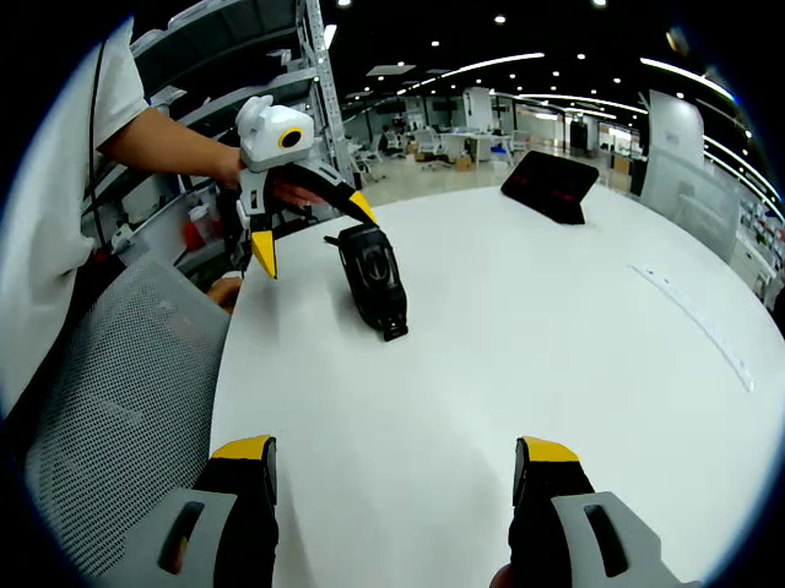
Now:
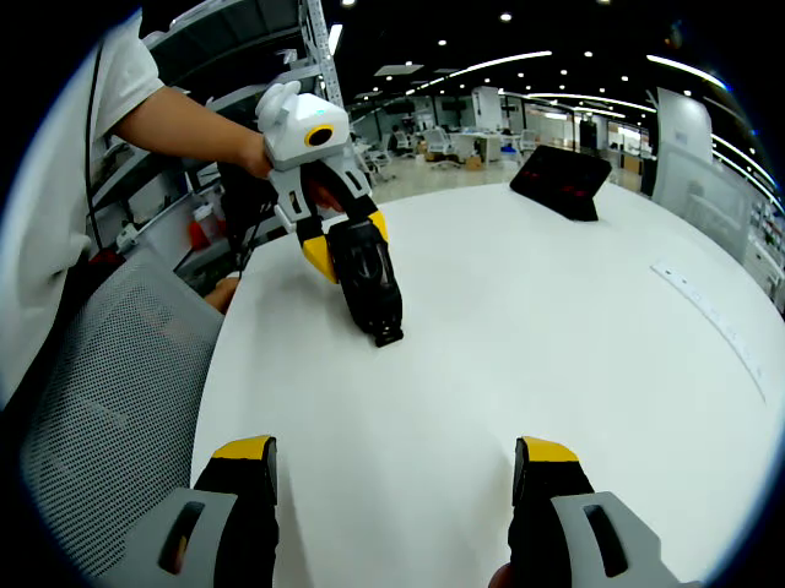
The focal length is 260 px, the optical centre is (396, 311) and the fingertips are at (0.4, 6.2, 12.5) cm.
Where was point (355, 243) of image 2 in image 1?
[366, 247]
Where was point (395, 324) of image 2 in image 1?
[401, 320]
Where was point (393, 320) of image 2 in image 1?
[399, 317]
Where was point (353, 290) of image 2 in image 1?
[363, 290]
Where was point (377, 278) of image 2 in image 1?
[385, 279]
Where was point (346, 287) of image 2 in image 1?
[355, 287]
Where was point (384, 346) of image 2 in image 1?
[391, 340]
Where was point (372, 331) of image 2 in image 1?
[380, 327]
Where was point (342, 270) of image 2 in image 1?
[352, 271]
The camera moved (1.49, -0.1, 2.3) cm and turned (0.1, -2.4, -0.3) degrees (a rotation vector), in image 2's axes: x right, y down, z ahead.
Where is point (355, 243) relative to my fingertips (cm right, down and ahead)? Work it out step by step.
In image 1: (366, 247)
Lens distortion: small
Without the rotation = (366, 247) rotated by (-0.1, 2.4, 0.3) degrees = (377, 248)
Parallax in x = 377 - 355 = 22 px
Pixels from centre = 377 - 396 = -19 px
Depth = (focal length * move right - pixels from centre * move ahead) / parallax = (260 * 1.49 - (-19) * 2.3) / 22 = (387.4 - (-43.7)) / 22 = 431.1 / 22 = 19.6 cm
Right of the camera ~ -3.2 cm
Down from the camera ~ -5.4 cm
From the fingertips = (right, down, depth) - fingertips = (-3.2, -5.4, 19.6) - (0.4, 6.2, 12.5) = (-3.6, -11.6, 7.1) cm
If I closed now, would that point be between the fingertips? no
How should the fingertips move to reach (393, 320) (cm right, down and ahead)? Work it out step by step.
In image 1: (399, 317)
Lens distortion: small
Without the rotation = (399, 317) rotated by (-0.1, 2.4, 0.3) degrees = (410, 318)
Parallax in x = 410 - 393 = 17 px
Pixels from centre = 410 - 396 = 14 px
Depth = (focal length * move right - pixels from centre * move ahead) / parallax = (260 * 1.49 - 14 * 2.3) / 17 = (387.4 - 32.2) / 17 = 355.2 / 17 = 20.9 cm
Right of the camera = (x - centre x) * depth / focal length = (393 - 396) * 20.9 / 260 = -0.2 cm
Down from the camera = (y - centre y) * depth / focal length = (320 - 311) * 20.9 / 260 = 0.7 cm
From the fingertips = (right, down, depth) - fingertips = (-0.2, 0.7, 20.9) - (0.4, 6.2, 12.5) = (-0.6, -5.5, 8.4) cm
If I closed now, would that point be between the fingertips? no
